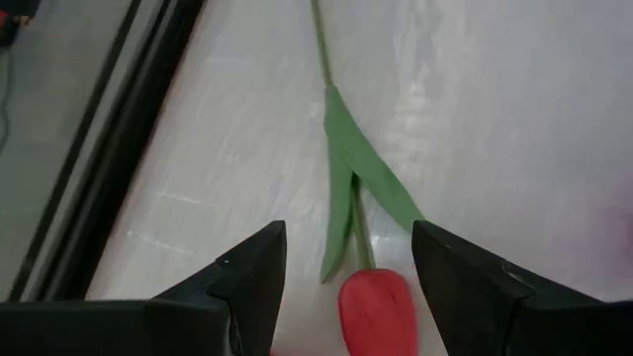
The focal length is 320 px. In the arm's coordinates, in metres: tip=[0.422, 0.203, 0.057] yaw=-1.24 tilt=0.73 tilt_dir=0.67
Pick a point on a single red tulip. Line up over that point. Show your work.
Single red tulip: at (376, 307)
Spot straight below the gripper: (372, 254)
Offset right in the image ≈ 0.002 m
Offset up in the image ≈ -0.024 m
Image right, in the arm's axes = (cos(yaw), sin(yaw)) = (cos(-1.24), sin(-1.24)) = (0.325, -0.946)
Image up, in the arm's axes = (-sin(yaw), cos(yaw)) = (0.946, 0.325)
Move = offset right × image right + offset up × image up = 0.002 × (0.325, -0.946) + (-0.024) × (0.946, 0.325) = (-0.022, -0.010) m
New position = tip + move = (0.422, 0.203) + (-0.022, -0.010) = (0.400, 0.193) m
Distance to move = √((-0.022)² + (-0.010)²) = 0.024 m
Lined up to begin with (within 0.02 m)? 0.024 ≥ 0.02, so no
